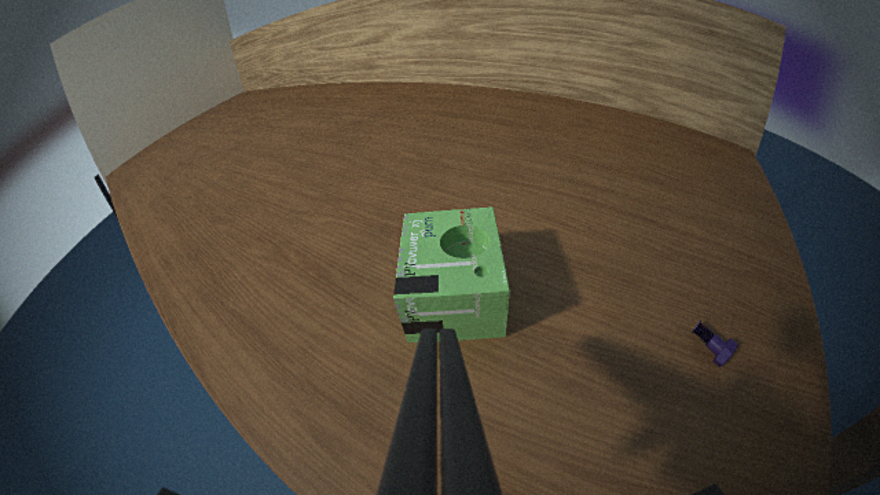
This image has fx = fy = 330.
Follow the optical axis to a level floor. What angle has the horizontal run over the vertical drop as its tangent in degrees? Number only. 48
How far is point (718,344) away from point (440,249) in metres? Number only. 0.21
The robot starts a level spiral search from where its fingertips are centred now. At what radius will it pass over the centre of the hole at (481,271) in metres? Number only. 0.06
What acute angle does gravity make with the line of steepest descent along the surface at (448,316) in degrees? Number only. 0
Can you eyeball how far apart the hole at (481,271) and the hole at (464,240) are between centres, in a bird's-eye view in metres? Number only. 0.03
